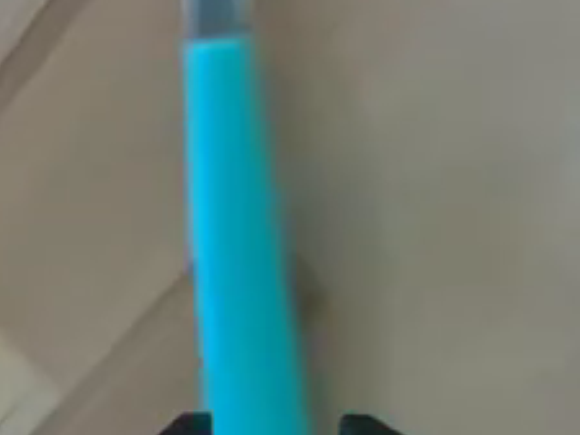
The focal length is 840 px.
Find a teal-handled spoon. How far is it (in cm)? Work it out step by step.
Pixel: (241, 323)
Edges: (192, 246), (282, 238)
Size in pixels = √((282 - 192)² + (246 - 238)²) = 90 px
True size ≈ 1.5 cm
Depth = focal length · true size / size in pixels = 840 · 1.5 / 90 = 14.0 cm
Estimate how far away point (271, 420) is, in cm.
13.7
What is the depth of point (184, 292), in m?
0.155
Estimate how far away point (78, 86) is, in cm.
14.9
